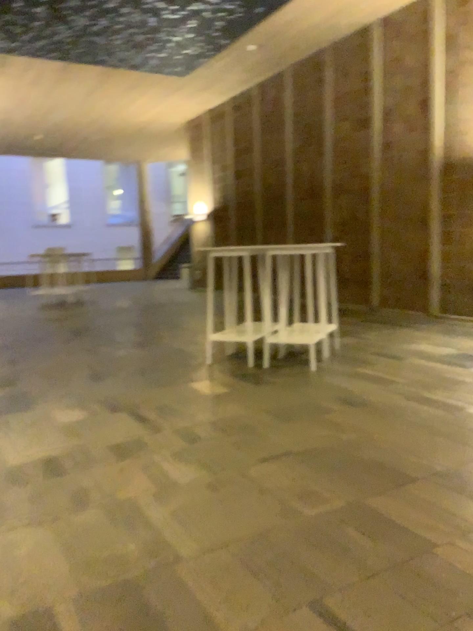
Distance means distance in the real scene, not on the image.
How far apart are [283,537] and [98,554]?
0.73 metres

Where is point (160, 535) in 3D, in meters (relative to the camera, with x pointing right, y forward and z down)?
(-0.31, 2.18, 0.93)

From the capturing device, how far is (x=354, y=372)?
15.7 ft

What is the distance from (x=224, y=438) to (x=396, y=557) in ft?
4.73

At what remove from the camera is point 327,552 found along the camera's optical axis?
6.64 ft

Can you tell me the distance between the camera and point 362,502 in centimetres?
240

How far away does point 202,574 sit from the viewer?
6.24ft

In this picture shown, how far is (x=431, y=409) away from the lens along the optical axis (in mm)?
3699

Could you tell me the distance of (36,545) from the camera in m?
2.13

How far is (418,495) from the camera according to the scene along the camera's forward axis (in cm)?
245

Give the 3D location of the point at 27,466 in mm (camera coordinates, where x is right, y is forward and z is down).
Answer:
(-1152, 2930, 870)

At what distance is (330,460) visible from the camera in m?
2.88

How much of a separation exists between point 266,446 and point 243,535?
97 cm

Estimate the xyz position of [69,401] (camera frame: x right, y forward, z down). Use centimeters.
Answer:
(-128, 406, 71)

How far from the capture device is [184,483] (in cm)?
266

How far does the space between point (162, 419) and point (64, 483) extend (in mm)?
1027
